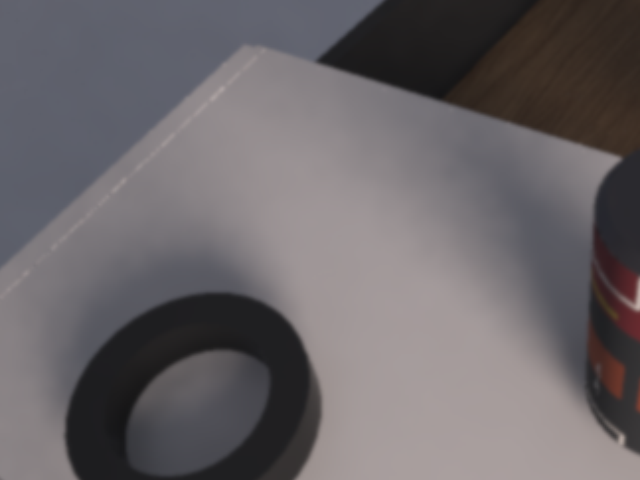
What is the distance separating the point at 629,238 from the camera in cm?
24.6

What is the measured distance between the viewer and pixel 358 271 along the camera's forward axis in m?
0.42

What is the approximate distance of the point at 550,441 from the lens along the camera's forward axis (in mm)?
337

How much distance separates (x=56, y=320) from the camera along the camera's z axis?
1.454 ft

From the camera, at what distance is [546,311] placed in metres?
0.38

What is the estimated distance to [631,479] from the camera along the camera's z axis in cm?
31.9

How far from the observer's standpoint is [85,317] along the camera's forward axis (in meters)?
0.44

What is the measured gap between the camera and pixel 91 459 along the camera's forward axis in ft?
1.16
